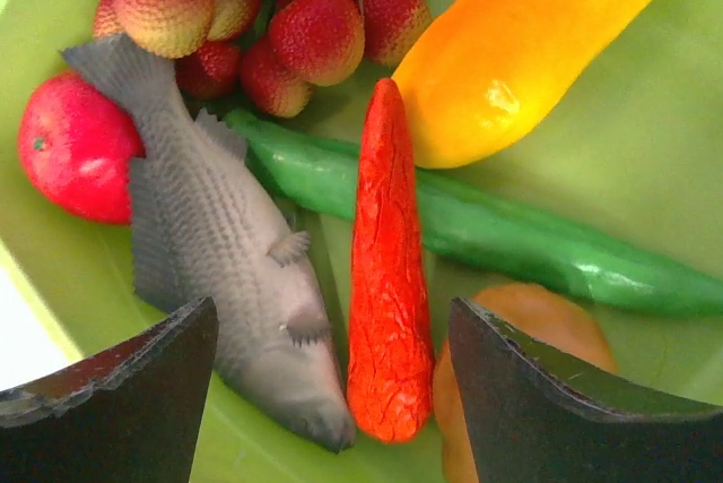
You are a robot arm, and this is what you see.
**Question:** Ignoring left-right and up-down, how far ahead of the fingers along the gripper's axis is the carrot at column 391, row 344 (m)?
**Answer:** ~0.012 meters.

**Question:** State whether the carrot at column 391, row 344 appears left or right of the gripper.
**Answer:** Right.

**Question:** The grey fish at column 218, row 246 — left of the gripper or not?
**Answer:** Yes.

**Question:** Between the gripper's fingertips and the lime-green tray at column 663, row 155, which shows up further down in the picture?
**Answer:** The gripper's fingertips.

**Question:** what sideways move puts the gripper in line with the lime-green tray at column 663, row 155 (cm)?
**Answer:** 13.8 centimeters to the right.

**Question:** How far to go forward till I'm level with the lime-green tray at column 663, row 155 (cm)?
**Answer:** ~7.8 centimeters.

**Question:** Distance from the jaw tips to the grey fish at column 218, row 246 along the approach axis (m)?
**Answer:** ~0.053 meters.

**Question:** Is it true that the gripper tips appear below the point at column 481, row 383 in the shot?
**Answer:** No.

